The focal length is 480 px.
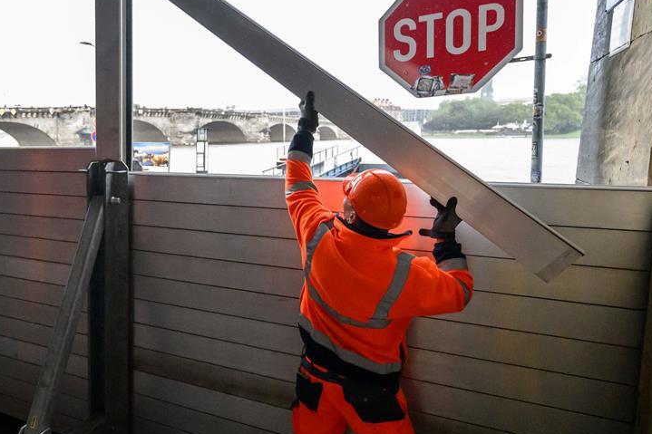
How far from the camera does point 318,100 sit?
2.11m

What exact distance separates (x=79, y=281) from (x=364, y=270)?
162cm

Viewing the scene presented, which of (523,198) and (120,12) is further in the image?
(120,12)

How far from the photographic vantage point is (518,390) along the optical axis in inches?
90.2

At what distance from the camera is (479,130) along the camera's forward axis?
2207mm

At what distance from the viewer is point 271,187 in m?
2.52

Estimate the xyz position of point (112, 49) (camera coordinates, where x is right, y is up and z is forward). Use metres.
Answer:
(-1.24, 0.97, 2.64)

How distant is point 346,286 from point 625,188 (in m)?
1.13

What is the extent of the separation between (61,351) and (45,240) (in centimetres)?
99

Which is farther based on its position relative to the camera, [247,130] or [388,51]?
[247,130]

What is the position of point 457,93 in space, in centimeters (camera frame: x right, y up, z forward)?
(53, 52, 213)

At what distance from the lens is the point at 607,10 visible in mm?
2268

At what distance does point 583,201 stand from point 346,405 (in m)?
1.26

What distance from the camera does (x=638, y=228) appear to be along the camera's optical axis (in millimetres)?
2076

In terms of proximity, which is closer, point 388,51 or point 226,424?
point 388,51

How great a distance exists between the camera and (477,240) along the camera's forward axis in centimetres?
225

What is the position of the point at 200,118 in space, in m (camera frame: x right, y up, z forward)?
(-0.73, 0.57, 2.69)

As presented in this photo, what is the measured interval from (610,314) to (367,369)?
1.00m

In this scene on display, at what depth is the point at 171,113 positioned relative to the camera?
9.01ft

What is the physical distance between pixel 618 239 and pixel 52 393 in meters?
2.67

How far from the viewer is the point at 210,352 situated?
108 inches
